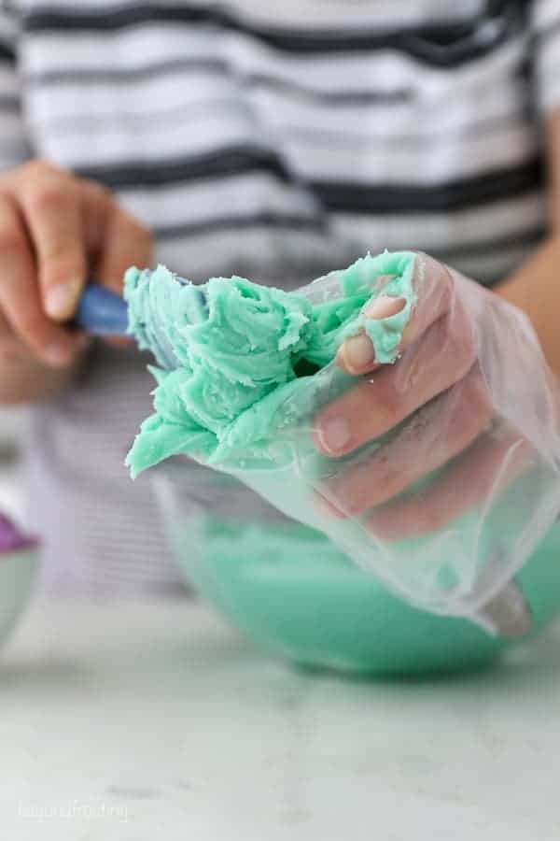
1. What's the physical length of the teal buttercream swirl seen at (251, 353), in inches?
I'd guess 5.4 inches.
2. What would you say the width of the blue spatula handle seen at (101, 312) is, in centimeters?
My estimate is 2.7 centimeters.
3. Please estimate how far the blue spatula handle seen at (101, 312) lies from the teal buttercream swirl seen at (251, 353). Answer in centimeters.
My estimate is 26.5 centimeters.
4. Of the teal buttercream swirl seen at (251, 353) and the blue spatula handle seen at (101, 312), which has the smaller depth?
The teal buttercream swirl, I think.
